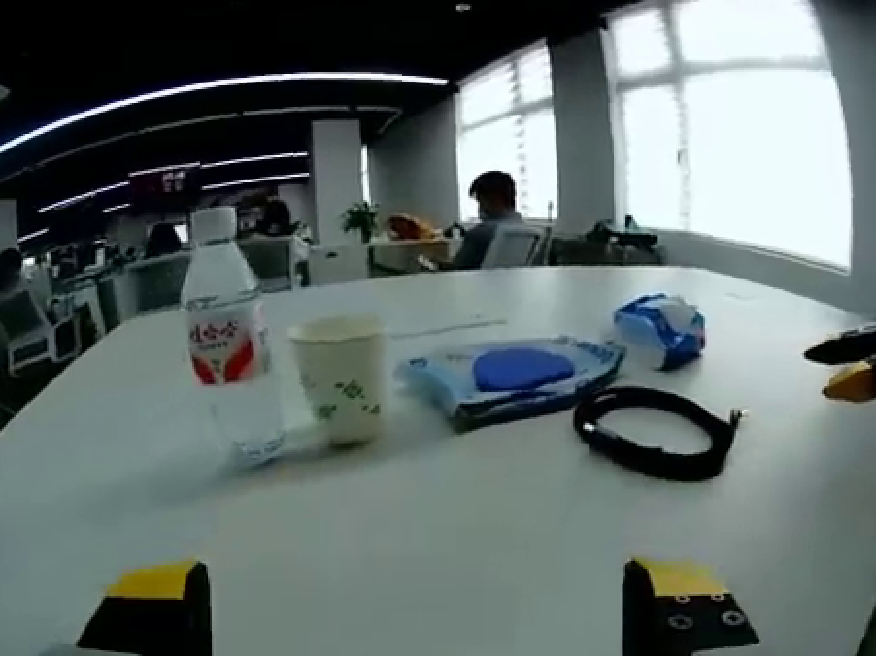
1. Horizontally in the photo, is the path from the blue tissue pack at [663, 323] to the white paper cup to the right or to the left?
Left.
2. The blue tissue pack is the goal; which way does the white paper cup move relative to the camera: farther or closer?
Farther.
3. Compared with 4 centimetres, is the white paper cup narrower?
No.
